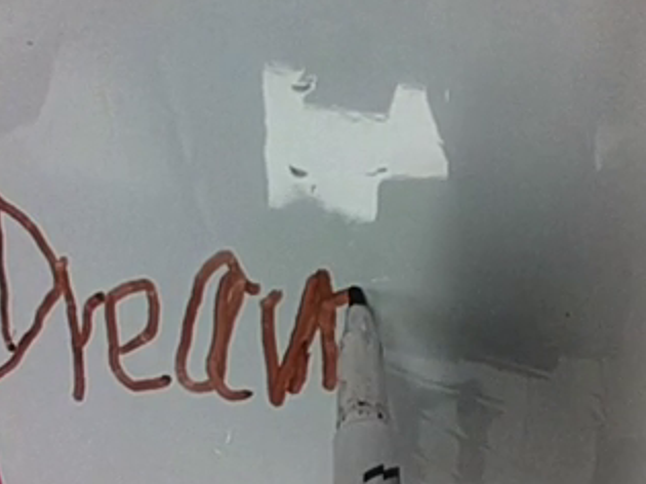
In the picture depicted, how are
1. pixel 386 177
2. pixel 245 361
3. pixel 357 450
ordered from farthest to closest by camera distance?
pixel 245 361
pixel 386 177
pixel 357 450

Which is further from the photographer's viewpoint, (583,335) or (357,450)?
(583,335)

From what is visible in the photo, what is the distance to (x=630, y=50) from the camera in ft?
0.379

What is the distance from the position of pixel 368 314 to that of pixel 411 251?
1.6cm

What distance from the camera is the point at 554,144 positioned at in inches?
4.92

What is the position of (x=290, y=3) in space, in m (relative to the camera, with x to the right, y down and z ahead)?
(-0.006, -0.045, 0.127)

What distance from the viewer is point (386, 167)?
13.4cm

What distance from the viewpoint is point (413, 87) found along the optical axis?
0.127 m

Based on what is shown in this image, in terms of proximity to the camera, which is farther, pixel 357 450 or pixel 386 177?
pixel 386 177

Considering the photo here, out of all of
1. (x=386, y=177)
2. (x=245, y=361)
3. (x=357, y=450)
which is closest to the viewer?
(x=357, y=450)

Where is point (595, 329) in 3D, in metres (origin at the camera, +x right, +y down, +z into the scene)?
(0.055, 0.018, 0.135)

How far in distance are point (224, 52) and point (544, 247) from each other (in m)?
0.073

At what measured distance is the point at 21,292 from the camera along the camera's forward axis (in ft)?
0.540

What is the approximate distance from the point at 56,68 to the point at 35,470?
0.112 meters

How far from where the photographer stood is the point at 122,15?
136 mm

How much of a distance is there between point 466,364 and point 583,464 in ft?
0.122

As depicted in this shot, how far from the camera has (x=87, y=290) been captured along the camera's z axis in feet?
0.522

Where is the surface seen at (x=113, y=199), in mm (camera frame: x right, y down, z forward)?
(-46, -9, 150)

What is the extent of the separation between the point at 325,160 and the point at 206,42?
0.109ft

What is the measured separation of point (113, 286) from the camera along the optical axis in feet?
0.515

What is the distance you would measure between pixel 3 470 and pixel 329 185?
0.133 m

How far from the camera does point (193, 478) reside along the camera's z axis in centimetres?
17.0

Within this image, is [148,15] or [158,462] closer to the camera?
[148,15]
